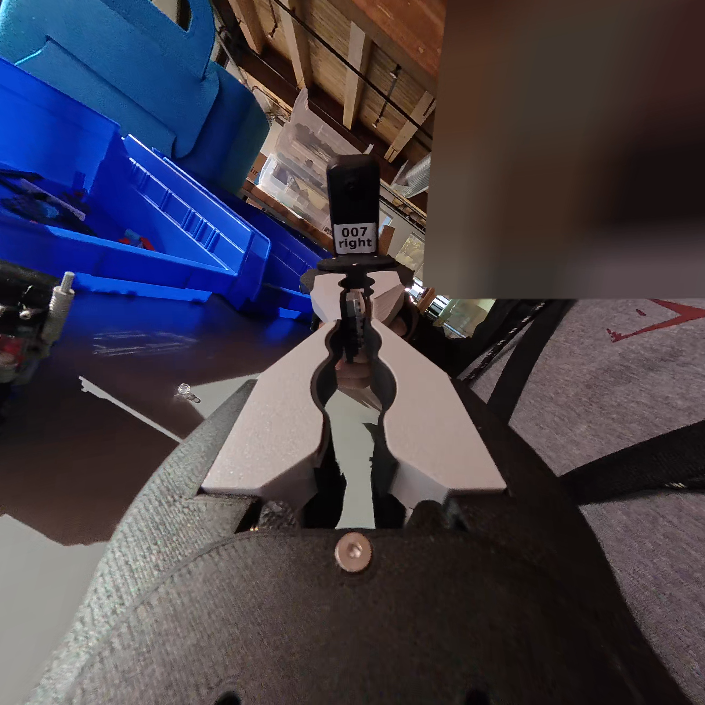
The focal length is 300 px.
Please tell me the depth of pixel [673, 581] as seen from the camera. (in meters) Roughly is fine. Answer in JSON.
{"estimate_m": 0.10}

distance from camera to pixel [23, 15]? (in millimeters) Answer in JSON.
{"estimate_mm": 410}

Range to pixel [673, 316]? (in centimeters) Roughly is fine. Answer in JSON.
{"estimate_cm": 16}

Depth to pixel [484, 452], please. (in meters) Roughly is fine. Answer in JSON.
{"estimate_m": 0.07}

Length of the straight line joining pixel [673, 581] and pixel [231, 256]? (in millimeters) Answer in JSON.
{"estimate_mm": 400}

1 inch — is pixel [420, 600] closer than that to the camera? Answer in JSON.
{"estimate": false}

